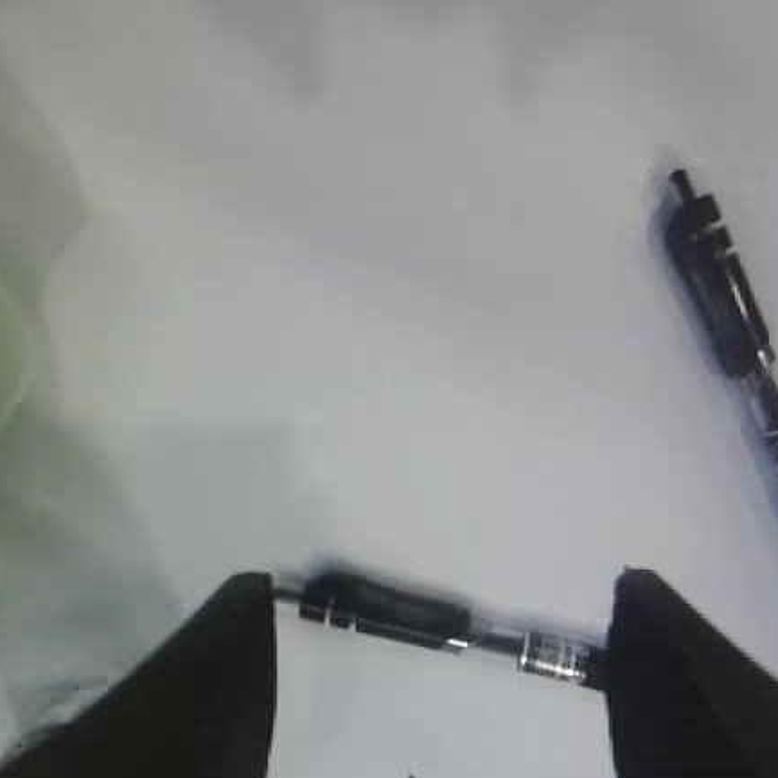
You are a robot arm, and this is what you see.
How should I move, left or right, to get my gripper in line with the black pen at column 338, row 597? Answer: left
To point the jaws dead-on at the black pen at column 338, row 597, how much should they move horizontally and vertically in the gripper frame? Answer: 29 mm to the left; 75 mm down
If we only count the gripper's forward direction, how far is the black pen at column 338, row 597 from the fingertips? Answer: approx. 121 mm
